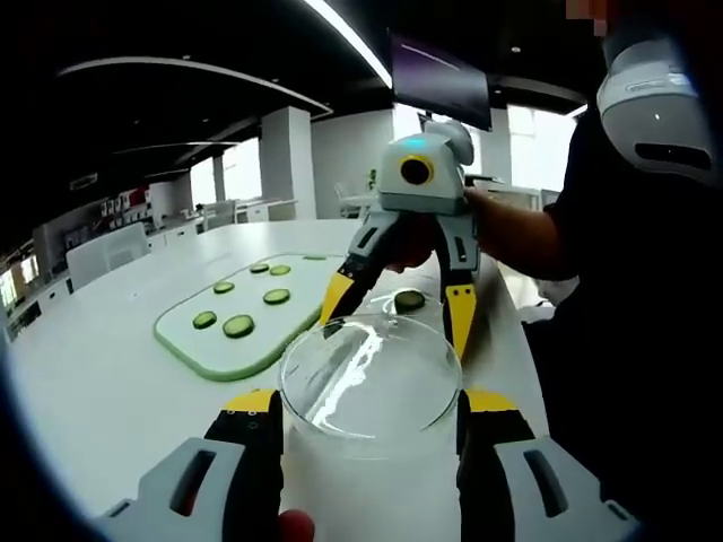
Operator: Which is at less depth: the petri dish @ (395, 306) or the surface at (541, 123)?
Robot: The petri dish @ (395, 306)
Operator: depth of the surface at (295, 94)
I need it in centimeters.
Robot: Approximately 296.5 cm
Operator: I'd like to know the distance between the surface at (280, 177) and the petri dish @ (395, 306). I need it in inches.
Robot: Approximately 178.3 in
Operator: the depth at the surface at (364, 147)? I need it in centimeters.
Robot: Approximately 446.4 cm
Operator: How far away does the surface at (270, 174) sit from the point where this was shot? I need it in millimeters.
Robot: Approximately 4046 mm
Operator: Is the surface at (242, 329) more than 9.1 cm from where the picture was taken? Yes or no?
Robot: Yes
